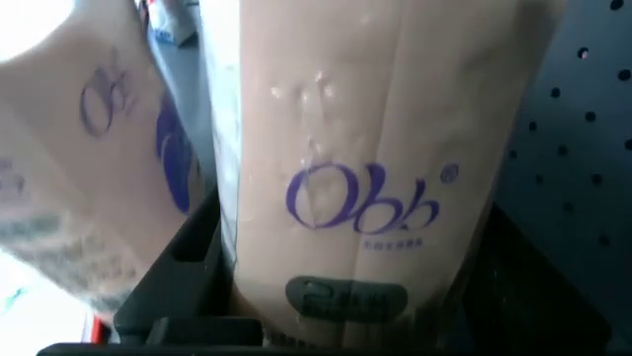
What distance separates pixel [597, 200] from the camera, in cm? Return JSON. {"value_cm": 19}
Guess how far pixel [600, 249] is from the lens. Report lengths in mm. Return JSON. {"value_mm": 195}
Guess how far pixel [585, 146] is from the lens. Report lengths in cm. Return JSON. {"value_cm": 20}
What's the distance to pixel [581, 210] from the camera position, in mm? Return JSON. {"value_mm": 202}
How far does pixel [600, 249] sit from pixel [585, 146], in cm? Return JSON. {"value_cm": 6}
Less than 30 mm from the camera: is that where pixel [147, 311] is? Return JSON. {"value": false}
